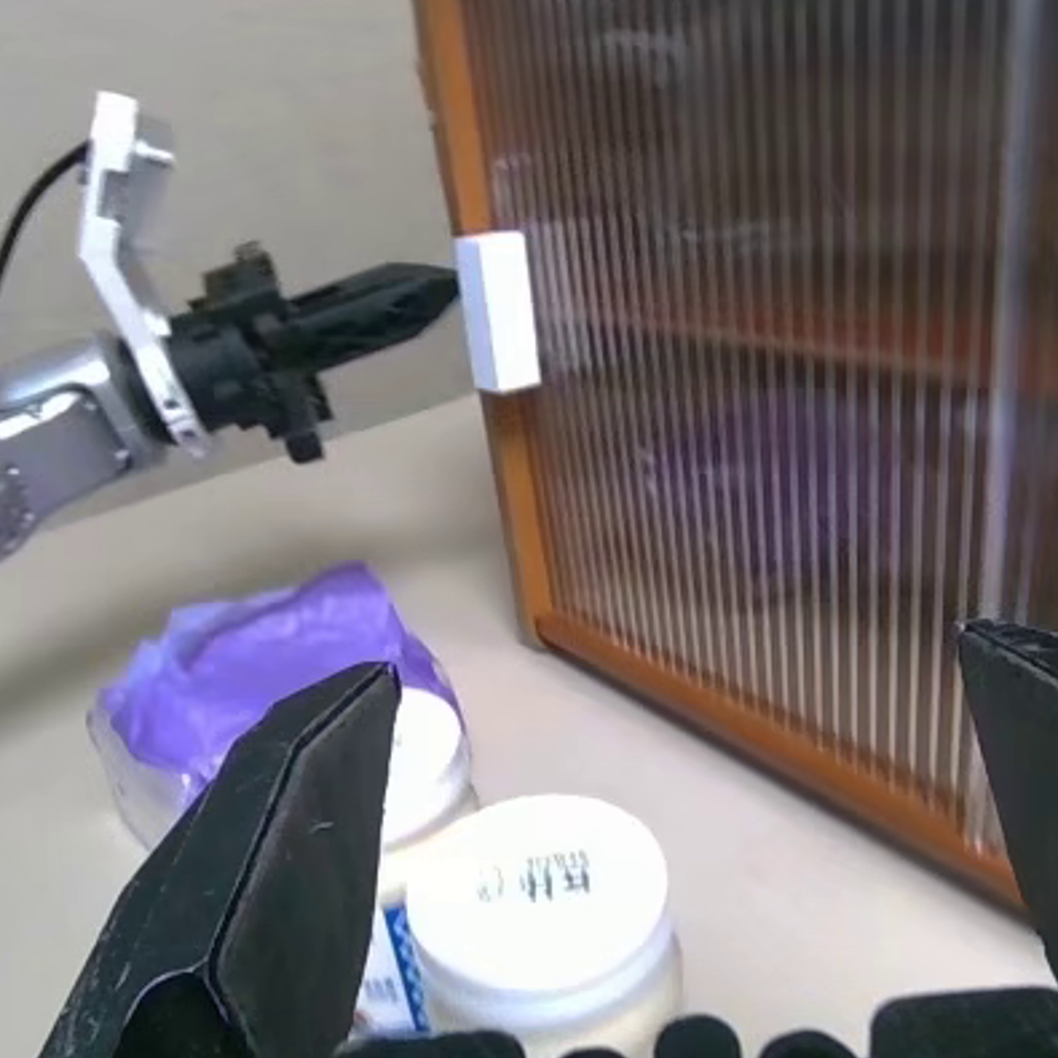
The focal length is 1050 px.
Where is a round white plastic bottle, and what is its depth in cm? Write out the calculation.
Position in the image: (542, 930)
Endpoints: (415, 946), (674, 927)
Apparent size = √((674 - 415)² + (946 - 927)²) = 260 px
Physical size ≈ 4.9 cm
Distance = focal length · physical size / apparent size = 1050 · 4.9 / 260 = 19.8 cm
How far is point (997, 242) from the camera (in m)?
0.25
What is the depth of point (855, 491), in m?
0.31
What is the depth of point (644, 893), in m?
0.20
